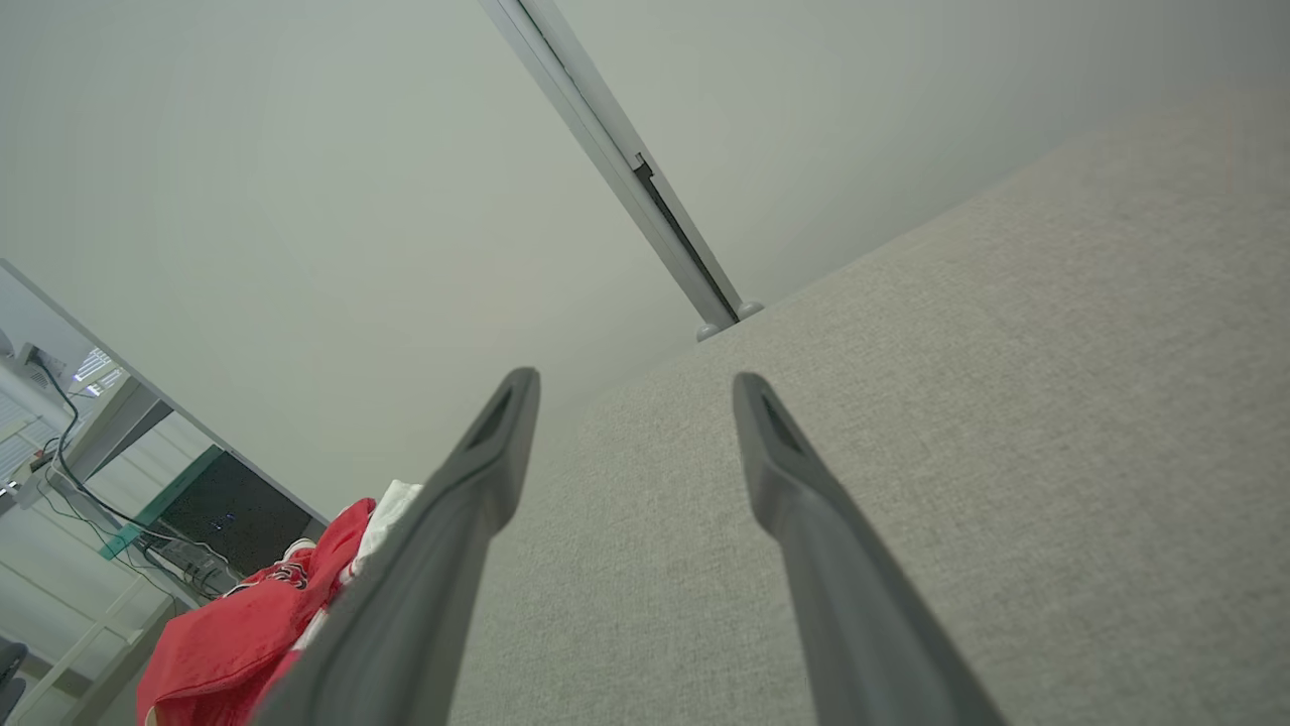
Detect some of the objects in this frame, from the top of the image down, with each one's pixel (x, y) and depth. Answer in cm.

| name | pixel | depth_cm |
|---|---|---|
| black panel | [228, 507] | 176.1 |
| red cloth | [214, 662] | 37.5 |

